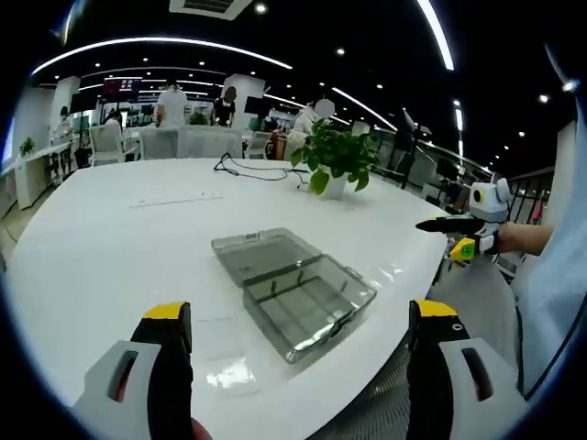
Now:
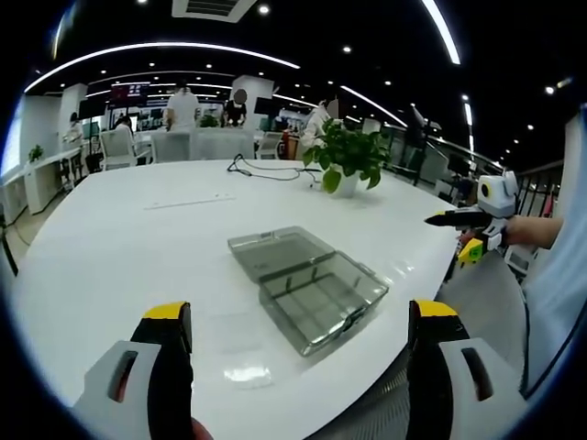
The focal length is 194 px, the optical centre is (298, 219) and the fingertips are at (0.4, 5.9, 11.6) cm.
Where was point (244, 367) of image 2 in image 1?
[229, 374]
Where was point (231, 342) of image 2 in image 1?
[215, 348]
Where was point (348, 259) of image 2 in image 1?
[334, 263]
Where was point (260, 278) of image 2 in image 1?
[244, 281]
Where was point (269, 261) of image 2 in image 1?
[254, 264]
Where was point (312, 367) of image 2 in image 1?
[299, 373]
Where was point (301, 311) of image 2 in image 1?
[286, 316]
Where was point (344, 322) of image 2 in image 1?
[331, 327]
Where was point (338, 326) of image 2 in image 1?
[326, 331]
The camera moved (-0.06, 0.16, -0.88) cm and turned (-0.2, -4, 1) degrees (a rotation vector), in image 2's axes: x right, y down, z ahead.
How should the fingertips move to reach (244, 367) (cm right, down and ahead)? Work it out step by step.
Match in image 1: (229, 374)
Lens distortion: too large to triangulate
Depth: about 16.2 cm
Right of the camera: about -6.0 cm
Down from the camera: about 16.5 cm
Offset = (right, down, depth) - fingertips = (-6.0, 16.5, 16.2) - (0.4, 5.9, 11.6) = (-6.4, 10.6, 4.6) cm
Would closing now pinch that exact spot? no
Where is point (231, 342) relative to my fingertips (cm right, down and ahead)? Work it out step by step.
Match in image 1: (215, 348)
Lens distortion: too large to triangulate
Depth: about 18.8 cm
Right of the camera: about -8.0 cm
Down from the camera: about 14.8 cm
Offset = (right, down, depth) - fingertips = (-8.0, 14.8, 18.8) - (0.4, 5.9, 11.6) = (-8.4, 8.9, 7.2) cm
Would closing now pinch that exact spot? no
